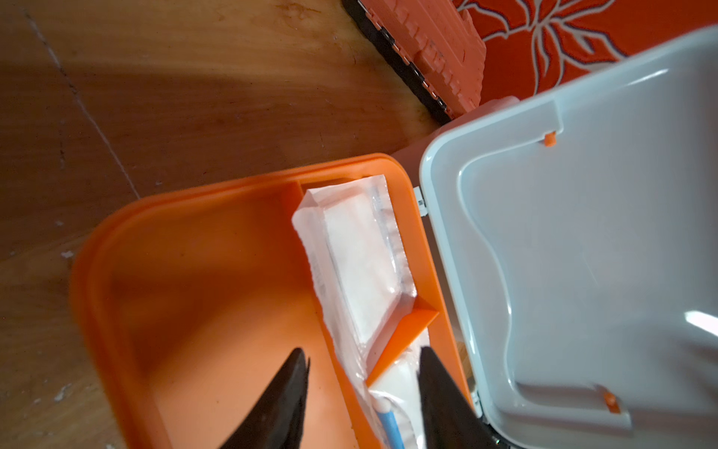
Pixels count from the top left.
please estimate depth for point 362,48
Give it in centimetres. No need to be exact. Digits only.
34

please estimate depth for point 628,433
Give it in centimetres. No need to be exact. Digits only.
16

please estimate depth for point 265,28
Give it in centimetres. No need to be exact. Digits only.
26

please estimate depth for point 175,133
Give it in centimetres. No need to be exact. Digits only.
20

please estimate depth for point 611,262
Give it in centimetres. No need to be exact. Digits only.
16

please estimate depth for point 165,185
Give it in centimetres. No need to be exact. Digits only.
19

